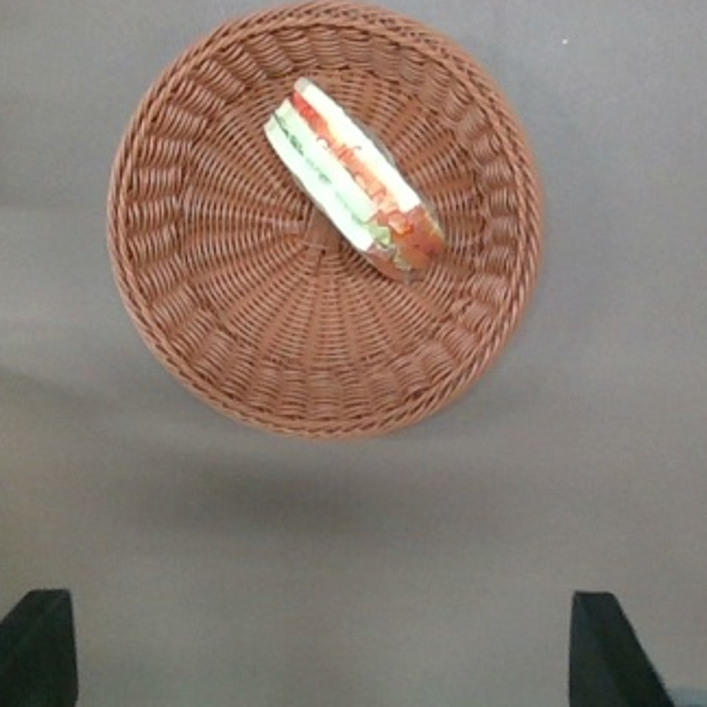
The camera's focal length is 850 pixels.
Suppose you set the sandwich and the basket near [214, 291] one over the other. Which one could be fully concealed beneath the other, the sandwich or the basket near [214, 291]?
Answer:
the sandwich
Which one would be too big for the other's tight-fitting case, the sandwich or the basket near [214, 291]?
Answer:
the basket
